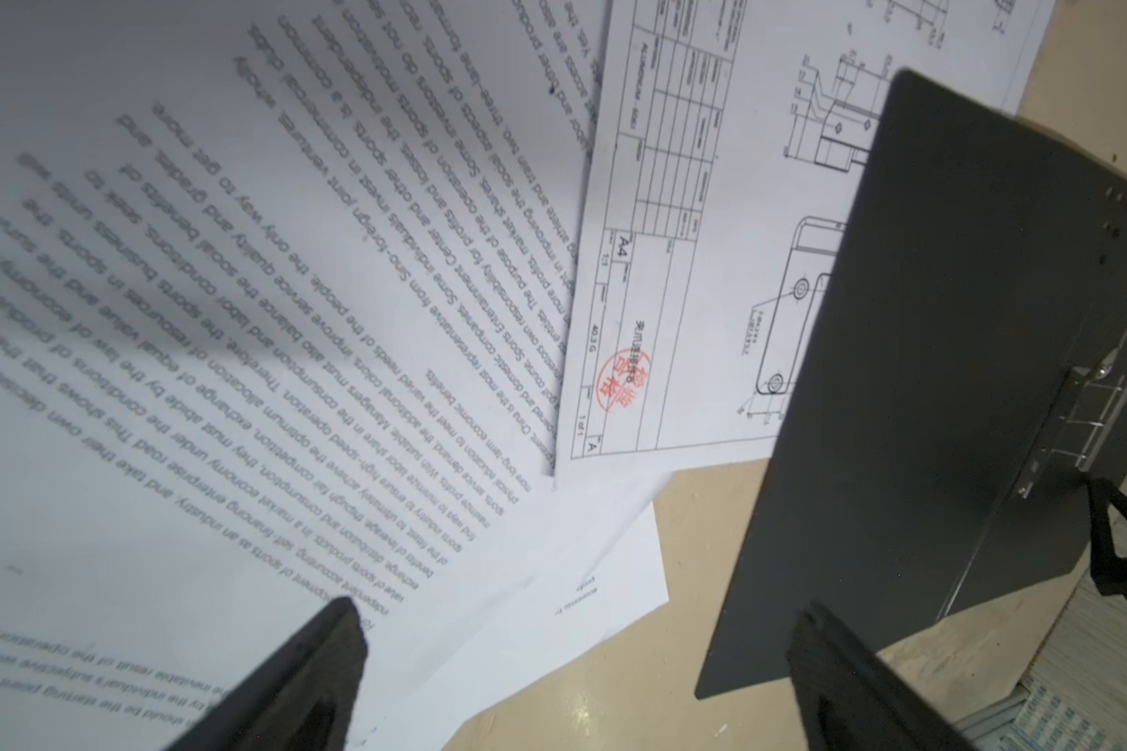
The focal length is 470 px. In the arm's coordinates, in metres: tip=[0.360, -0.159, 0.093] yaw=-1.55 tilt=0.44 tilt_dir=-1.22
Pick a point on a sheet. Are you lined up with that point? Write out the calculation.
Sheet: pixel (756, 56)
Spot straight below the gripper: (491, 449)
Gap right in the picture ~ 0.096 m
Gap up in the picture ~ 0.119 m
Picture right, in the arm's axes = (cos(yaw), sin(yaw)) = (cos(-1.55), sin(-1.55)) = (0.021, -1.000)
Picture up, in the arm's axes = (-sin(yaw), cos(yaw)) = (1.000, 0.021)
Move = gap right * picture right + gap up * picture up = 0.096 * (0.021, -1.000) + 0.119 * (1.000, 0.021) = (0.121, -0.094) m
Target = tip + move = (0.360, -0.159) + (0.121, -0.094) = (0.481, -0.253) m
Distance to move = sqrt(0.121**2 + (-0.094)**2) = 0.153 m
Lined up (within 0.02 m)? 0.153 >= 0.02, so no
